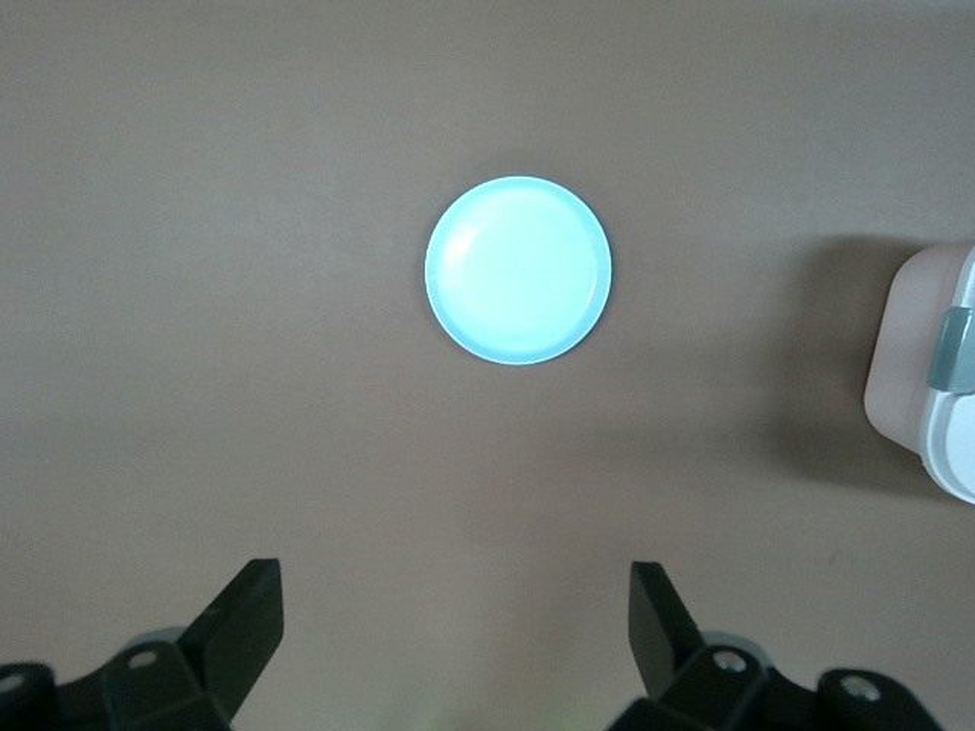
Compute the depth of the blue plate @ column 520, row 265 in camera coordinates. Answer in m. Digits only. 0.599
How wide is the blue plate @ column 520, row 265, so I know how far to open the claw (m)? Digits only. 0.185
